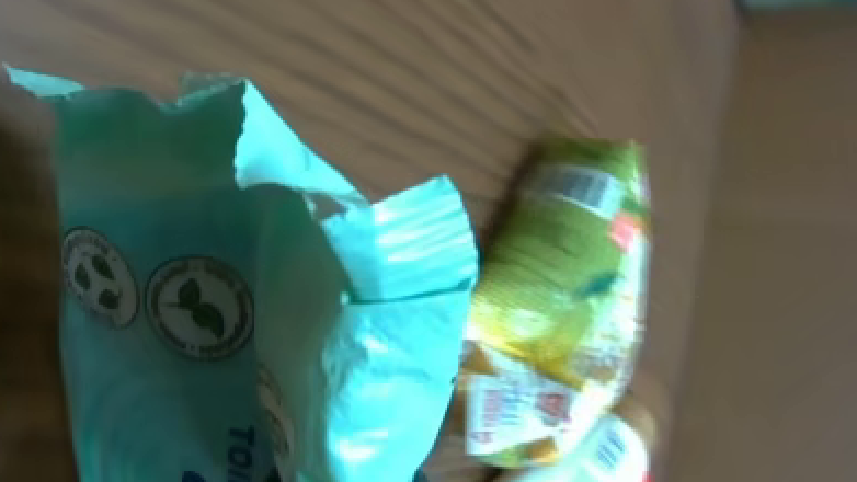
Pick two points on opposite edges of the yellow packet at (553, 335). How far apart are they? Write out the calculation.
Real size ≈ 13.4 cm
Endpoints: (531, 462), (588, 140)
Size in the image = √((588 - 531)² + (462 - 140)²) = 327 px
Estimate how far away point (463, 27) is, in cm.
24.7
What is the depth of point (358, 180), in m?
0.20
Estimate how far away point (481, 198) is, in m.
0.27
